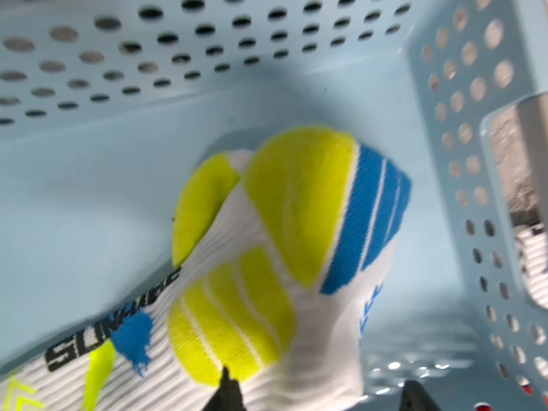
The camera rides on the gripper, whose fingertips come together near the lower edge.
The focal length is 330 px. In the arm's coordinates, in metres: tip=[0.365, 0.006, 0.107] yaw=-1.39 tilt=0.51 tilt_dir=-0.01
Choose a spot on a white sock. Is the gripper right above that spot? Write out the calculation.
White sock: at (262, 306)
Where the gripper would land: (317, 371)
Gap right in the image: about -0.019 m
Gap up in the image: about 0.020 m
Image right, in the arm's axes = (cos(yaw), sin(yaw)) = (cos(-1.39), sin(-1.39)) = (0.180, -0.984)
Image up, in the arm's axes = (-sin(yaw), cos(yaw)) = (0.984, 0.180)
Move = gap right * image right + gap up * image up = -0.019 * (0.180, -0.984) + 0.020 * (0.984, 0.180) = (0.016, 0.022) m
Target = tip + move = (0.365, 0.006) + (0.016, 0.022) = (0.381, 0.028) m
Length of the move = sqrt(0.016^2 + 0.022^2) = 0.027 m
Lined up (within 0.02 m)? 0.027 >= 0.02, so no
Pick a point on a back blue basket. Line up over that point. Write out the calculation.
Back blue basket: at (40, 117)
Where the gripper would land: (317, 371)
Gap right in the image: about -0.130 m
Gap up in the image: about 0.097 m
Image right, in the arm's axes = (cos(yaw), sin(yaw)) = (cos(-1.39), sin(-1.39)) = (0.180, -0.984)
Image up, in the arm's axes = (-sin(yaw), cos(yaw)) = (0.984, 0.180)
Move = gap right * image right + gap up * image up = -0.130 * (0.180, -0.984) + 0.097 * (0.984, 0.180) = (0.072, 0.145) m
Target = tip + move = (0.365, 0.006) + (0.072, 0.145) = (0.437, 0.151) m
Length of the move = sqrt(0.072^2 + 0.145^2) = 0.162 m
Lined up before the move (within 0.02 m)? 0.162 >= 0.02, so no
